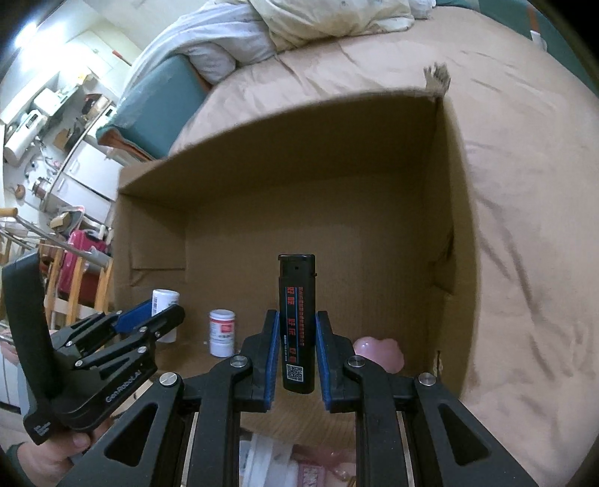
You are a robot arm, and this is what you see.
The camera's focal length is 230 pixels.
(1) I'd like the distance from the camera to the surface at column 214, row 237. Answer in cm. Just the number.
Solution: 25.0
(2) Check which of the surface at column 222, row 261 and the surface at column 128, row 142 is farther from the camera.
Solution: surface at column 128, row 142
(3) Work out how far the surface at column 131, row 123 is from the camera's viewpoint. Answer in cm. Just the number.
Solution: 35.6
